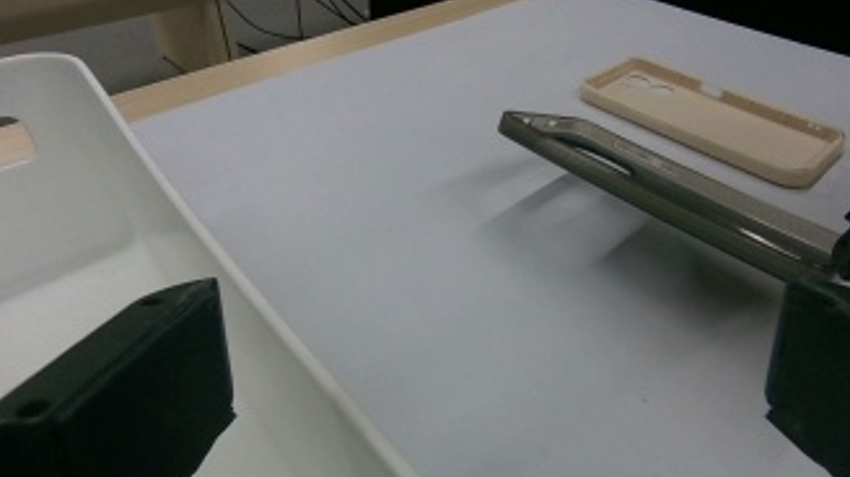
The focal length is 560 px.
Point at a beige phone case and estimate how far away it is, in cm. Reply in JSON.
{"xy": [770, 143], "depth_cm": 37.3}
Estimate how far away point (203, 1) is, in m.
1.531
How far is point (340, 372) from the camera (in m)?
0.233
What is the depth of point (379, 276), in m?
0.277
